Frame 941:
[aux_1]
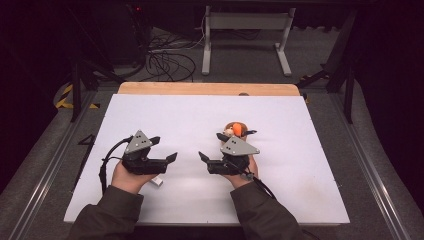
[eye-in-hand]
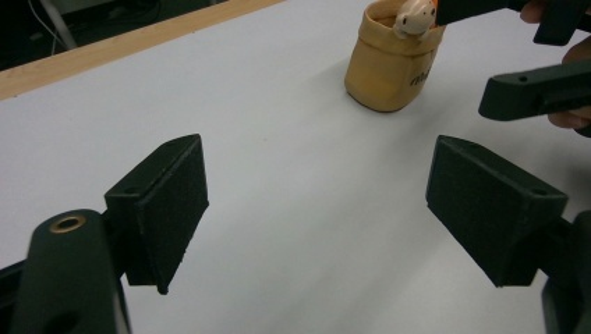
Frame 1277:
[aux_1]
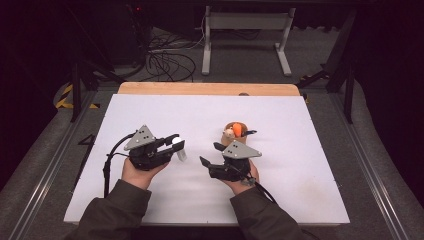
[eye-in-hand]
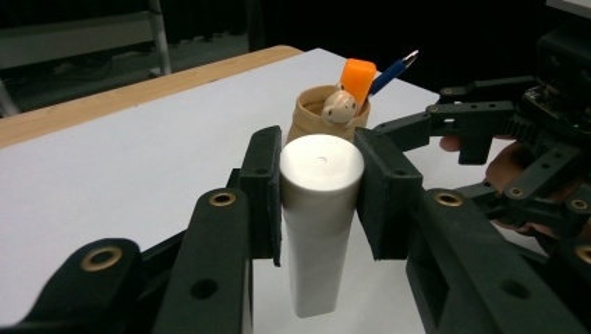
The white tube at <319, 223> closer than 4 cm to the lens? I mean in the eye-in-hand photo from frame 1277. no
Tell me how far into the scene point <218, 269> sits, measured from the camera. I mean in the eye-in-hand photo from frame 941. 19.3 cm
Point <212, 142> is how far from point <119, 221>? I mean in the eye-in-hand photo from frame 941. 20.0 cm
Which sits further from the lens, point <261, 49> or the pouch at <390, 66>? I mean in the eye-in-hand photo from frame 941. point <261, 49>
